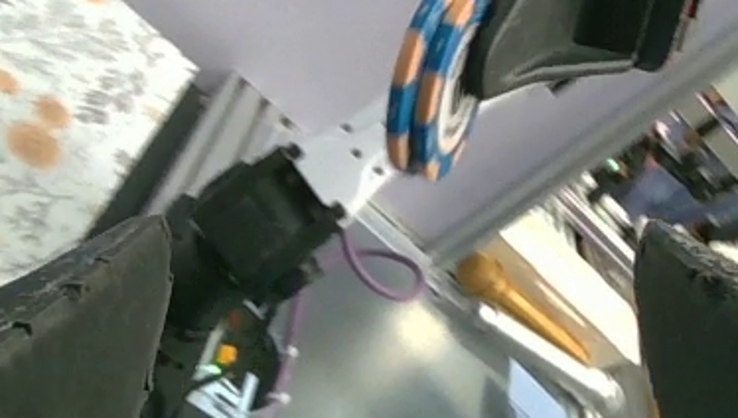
i need the depth for the surface at (719, 395)
a. 10.4 centimeters b. 6.5 centimeters

a

I'd like the distance from the camera to the surface at (62, 170).
a. 61.1 centimeters b. 94.8 centimeters

a

Camera distance of the surface at (618, 294)?
a. 163.3 centimeters b. 111.9 centimeters

b

nearer the camera? the surface at (271, 119) or the surface at (596, 351)
a. the surface at (271, 119) b. the surface at (596, 351)

a

